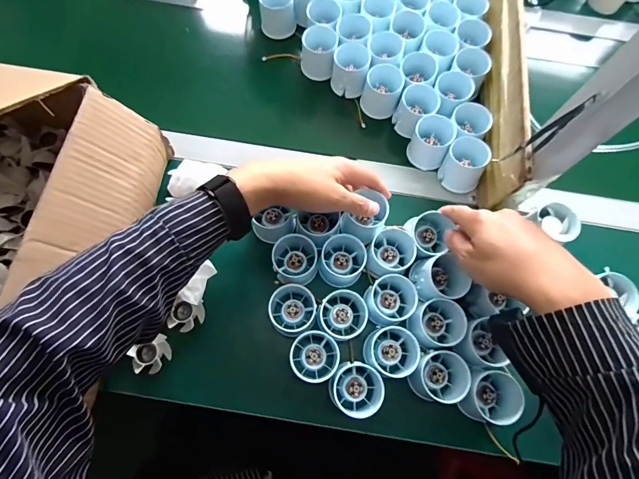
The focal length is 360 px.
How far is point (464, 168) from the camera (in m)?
0.456
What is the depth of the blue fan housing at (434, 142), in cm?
49.7
